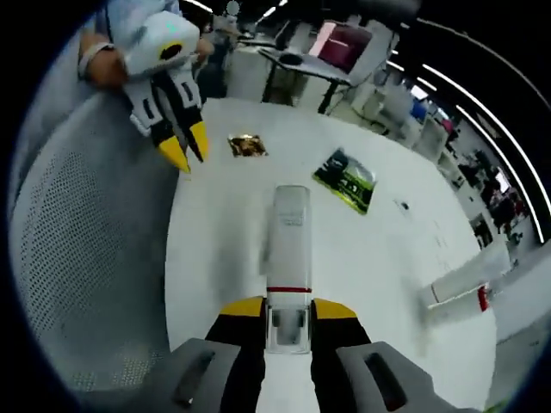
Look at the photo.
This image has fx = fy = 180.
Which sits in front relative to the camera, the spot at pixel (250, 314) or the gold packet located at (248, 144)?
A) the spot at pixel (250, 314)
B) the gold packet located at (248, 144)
A)
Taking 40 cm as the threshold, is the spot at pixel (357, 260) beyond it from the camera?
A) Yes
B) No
B)
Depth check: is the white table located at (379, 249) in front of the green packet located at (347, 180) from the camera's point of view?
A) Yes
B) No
A)
